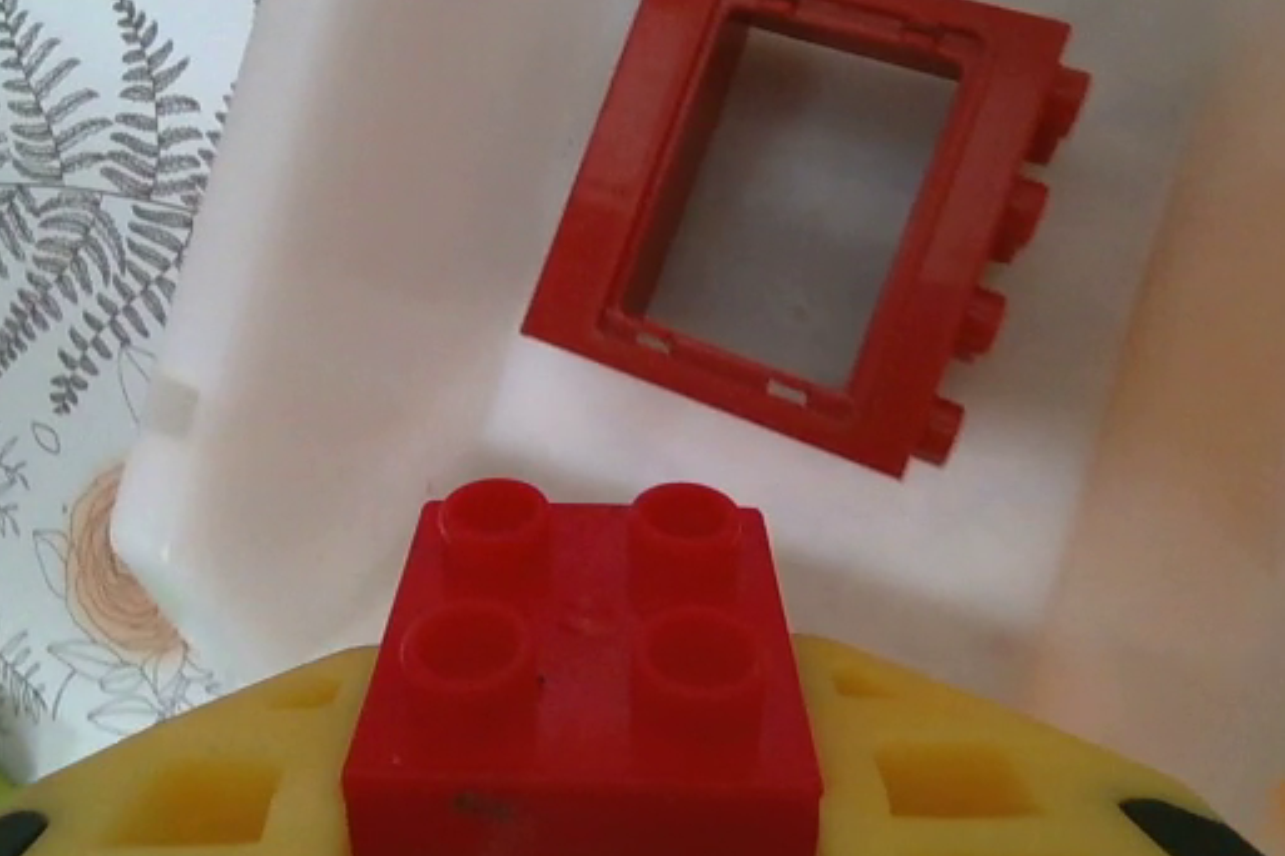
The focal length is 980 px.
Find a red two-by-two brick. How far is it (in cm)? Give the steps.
Pixel: (584, 747)
Opposite edges: (366, 702), (802, 702)
Size in the image = 802 − 366 = 436 px
True size ≈ 3.0 cm
Depth = focal length × true size / size in the image = 980 × 3.0 / 436 = 6.7 cm
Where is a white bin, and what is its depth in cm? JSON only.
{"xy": [1128, 559], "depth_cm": 12.7}
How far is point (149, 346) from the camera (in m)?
0.21
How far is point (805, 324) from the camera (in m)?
0.16
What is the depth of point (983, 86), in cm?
12.8
